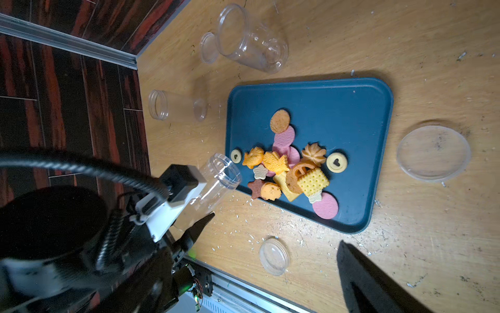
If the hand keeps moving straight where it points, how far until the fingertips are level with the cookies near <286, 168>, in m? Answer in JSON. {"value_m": 0.210}
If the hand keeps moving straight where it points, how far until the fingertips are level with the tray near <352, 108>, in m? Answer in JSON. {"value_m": 0.203}
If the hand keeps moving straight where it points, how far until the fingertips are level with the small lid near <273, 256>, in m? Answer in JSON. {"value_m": 0.184}
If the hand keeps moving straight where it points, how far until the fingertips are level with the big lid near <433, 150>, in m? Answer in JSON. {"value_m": 0.134}
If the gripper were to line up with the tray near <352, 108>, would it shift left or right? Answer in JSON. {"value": "right"}
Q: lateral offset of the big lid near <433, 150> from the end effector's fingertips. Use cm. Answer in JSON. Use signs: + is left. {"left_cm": -22.1}
